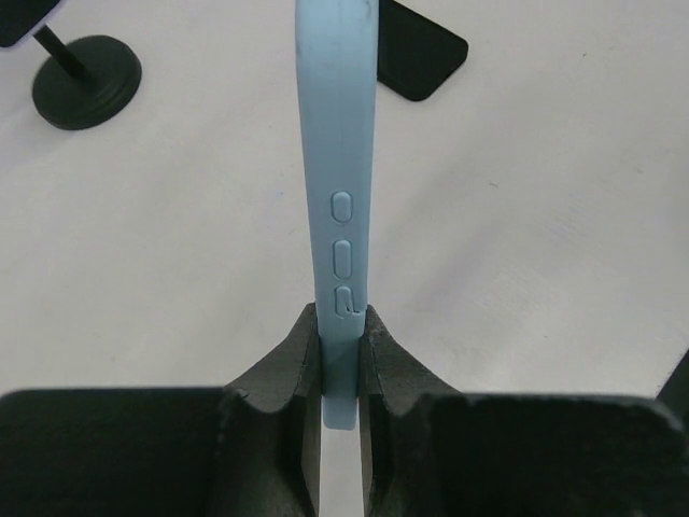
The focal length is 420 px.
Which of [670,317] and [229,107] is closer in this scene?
[670,317]

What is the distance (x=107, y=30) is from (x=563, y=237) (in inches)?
20.18

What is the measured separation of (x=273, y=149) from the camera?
0.375 metres

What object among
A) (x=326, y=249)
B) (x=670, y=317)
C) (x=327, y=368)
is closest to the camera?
(x=326, y=249)

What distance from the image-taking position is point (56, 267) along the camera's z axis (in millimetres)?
360

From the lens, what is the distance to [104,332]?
0.332 meters

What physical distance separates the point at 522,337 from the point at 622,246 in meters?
0.102

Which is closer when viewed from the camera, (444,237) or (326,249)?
(326,249)

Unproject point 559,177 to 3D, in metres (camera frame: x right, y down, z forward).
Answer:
(0.166, -0.069, 0.328)

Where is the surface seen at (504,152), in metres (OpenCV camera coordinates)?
(0.129, -0.092, 0.343)

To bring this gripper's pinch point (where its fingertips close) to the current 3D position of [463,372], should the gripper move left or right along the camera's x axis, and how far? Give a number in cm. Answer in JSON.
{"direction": "right", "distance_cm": 8.1}

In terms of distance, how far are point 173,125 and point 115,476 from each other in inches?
16.74

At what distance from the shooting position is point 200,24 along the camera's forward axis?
44.7 cm

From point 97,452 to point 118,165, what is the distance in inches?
16.65

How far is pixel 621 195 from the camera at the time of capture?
0.316 metres

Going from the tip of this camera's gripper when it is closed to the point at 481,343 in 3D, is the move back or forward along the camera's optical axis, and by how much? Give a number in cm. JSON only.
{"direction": "forward", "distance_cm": 14.2}

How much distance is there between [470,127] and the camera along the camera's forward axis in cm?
35.6

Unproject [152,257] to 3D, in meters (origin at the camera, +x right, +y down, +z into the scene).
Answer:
(-0.162, -0.006, 0.350)

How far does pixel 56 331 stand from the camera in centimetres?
33.7

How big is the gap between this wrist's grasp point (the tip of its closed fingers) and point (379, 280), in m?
0.170

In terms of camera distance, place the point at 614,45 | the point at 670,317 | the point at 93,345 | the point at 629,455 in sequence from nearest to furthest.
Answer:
the point at 629,455 < the point at 670,317 < the point at 93,345 < the point at 614,45

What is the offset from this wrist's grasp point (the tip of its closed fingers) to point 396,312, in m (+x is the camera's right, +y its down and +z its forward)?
(0.038, 0.017, 0.158)

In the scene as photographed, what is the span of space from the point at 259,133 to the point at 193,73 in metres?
0.111

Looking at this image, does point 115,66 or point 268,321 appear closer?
point 268,321

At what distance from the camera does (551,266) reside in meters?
0.304

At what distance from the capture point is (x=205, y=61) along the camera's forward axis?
1.395ft

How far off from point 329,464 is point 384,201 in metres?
0.198
